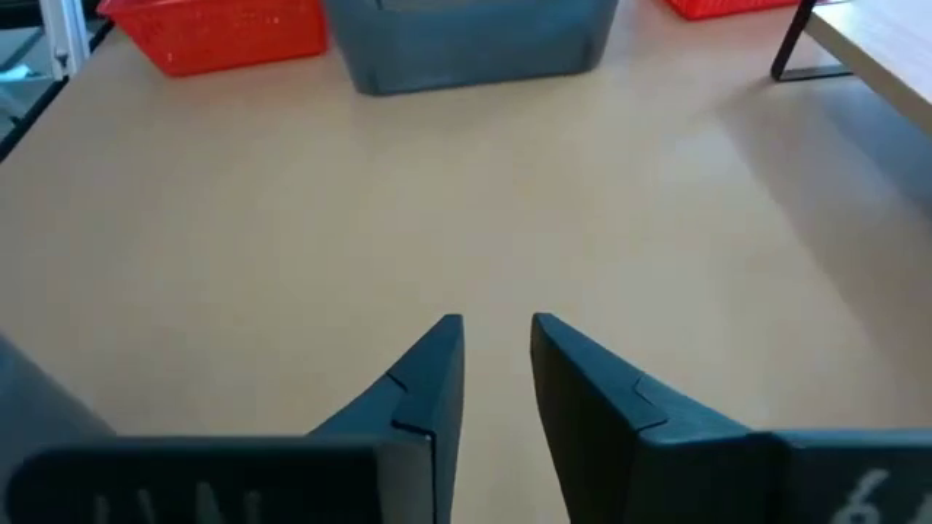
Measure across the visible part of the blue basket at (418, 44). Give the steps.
True span ≈ 16.9 cm
Opposite edges: (340, 47), (603, 47)
Span in the image = 603 − 340 = 263 px
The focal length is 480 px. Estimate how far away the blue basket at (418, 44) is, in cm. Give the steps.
Distance = focal length × true span ÷ span in the image = 480 × 16.9 ÷ 263 = 30.8 cm
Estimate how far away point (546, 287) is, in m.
0.22
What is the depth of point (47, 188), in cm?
28.5
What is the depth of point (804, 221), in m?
0.23
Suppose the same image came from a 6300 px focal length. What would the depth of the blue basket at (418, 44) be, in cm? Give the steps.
Distance = focal length × true span ÷ span in the image = 6300 × 16.9 ÷ 263 = 404.8 cm
